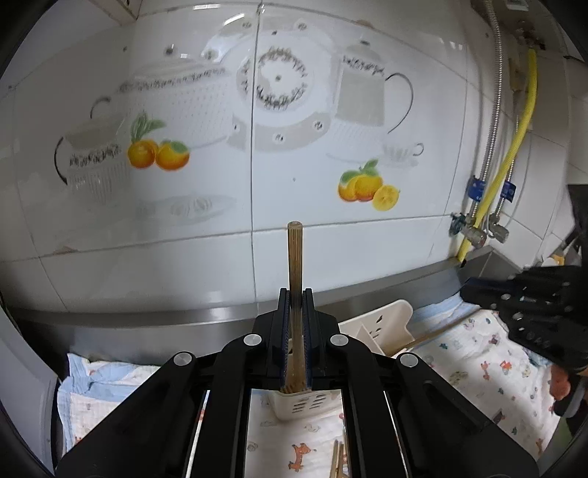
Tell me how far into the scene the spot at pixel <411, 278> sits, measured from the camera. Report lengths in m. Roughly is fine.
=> approximately 0.37 m
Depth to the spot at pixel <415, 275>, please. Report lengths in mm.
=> approximately 375 mm
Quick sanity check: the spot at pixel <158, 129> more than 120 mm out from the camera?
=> yes
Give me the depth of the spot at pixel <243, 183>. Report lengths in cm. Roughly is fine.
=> approximately 22 cm
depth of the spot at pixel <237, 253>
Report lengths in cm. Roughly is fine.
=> approximately 26 cm
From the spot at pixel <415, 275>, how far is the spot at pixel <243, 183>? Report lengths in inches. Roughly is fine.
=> approximately 13 in
